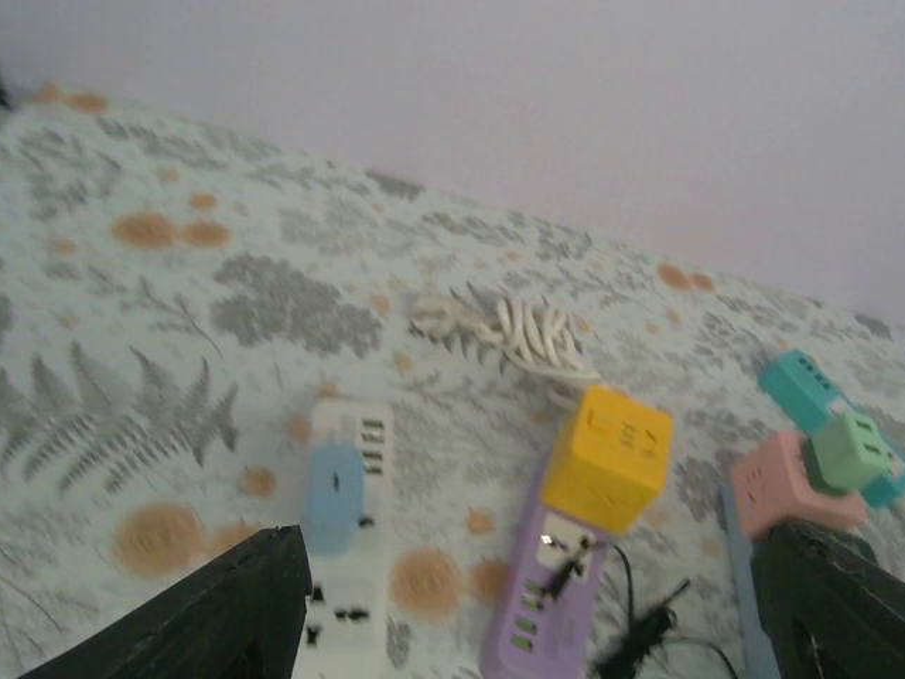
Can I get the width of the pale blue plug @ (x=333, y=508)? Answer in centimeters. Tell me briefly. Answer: Looks like 2.7 centimeters.
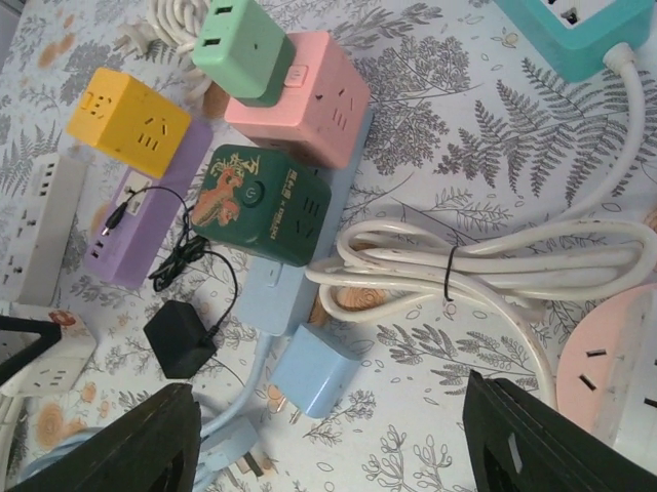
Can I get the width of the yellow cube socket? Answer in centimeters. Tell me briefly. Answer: Looks like 7.9 centimeters.
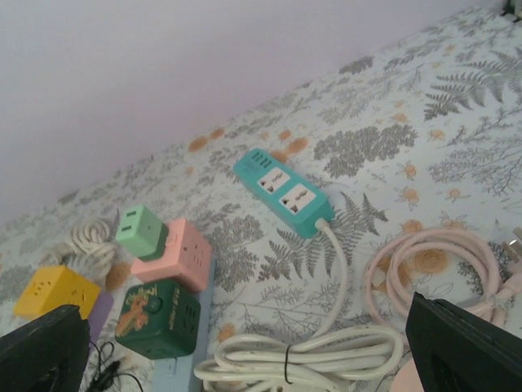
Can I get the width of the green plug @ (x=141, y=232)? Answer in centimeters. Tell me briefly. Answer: Looks like 5.3 centimeters.
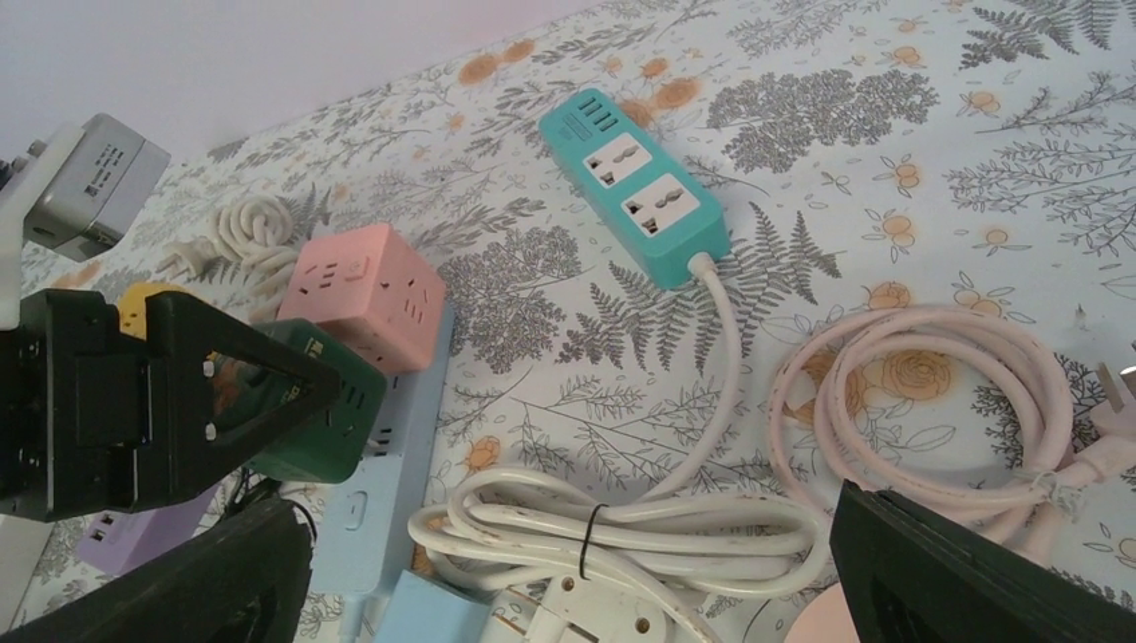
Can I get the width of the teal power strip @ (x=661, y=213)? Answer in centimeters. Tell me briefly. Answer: Looks like 5.2 centimeters.
